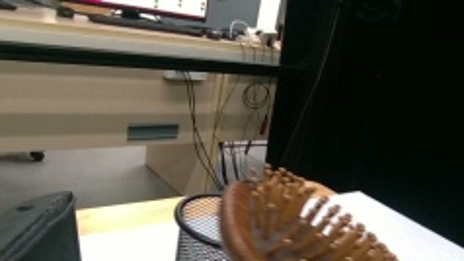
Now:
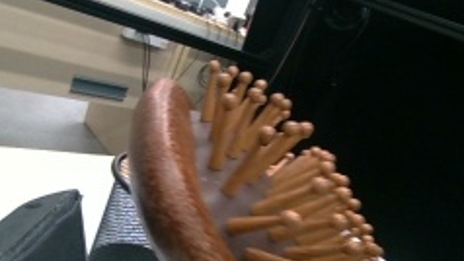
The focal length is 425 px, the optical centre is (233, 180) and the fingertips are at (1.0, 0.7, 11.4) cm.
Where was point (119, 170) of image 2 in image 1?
[182, 216]
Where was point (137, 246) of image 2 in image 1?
out of view
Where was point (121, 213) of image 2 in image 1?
[192, 256]
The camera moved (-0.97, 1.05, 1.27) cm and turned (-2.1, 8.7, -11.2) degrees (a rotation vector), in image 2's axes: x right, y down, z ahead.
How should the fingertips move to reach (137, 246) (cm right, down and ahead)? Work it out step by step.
Same point in image 1: out of view, so can't triangulate
Depth by eye ~ 29.5 cm
Right of the camera = (x - centre x) * depth / focal length = (137 - 233) * 29.5 / 425 = -6.7 cm
Down from the camera = (y - centre y) * depth / focal length = (246 - 180) * 29.5 / 425 = 4.6 cm
Offset = (right, down, depth) - fingertips = (-6.7, 4.6, 29.5) - (1.0, 0.7, 11.4) = (-7.7, 3.9, 18.1) cm
Would closing now pinch that exact spot? no
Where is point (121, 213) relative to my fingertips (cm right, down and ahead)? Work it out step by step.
Same point in image 1: (192, 256)
Lens distortion: small
Corrected for the turn = (192, 256) rotated by (2.1, -8.7, 11.2) degrees = (113, 226)
Shift in y = 226 - 213 = 13 px
Pixels from centre = 226 - 180 = 46 px
Depth = (focal length * move down - pixels from centre * move ahead) / shift = (425 * 1.05 - 46 * 1.27) / 13 = (446.25 - 58.42) / 13 = 387.83 / 13 = 29.8 cm
Right of the camera = (x - centre x) * depth / focal length = (121 - 233) * 29.8 / 425 = -7.9 cm
Down from the camera = (y - centre y) * depth / focal length = (213 - 180) * 29.8 / 425 = 2.3 cm
Offset = (right, down, depth) - fingertips = (-7.9, 2.3, 29.8) - (1.0, 0.7, 11.4) = (-8.9, 1.6, 18.4) cm
Would closing now pinch that exact spot? no
